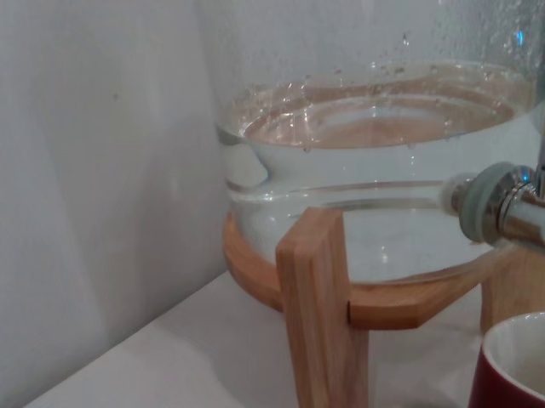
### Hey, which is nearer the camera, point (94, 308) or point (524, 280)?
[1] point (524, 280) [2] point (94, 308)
1

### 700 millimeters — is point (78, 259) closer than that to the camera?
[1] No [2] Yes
2

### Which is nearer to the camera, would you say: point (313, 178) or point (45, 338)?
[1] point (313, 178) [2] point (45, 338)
1

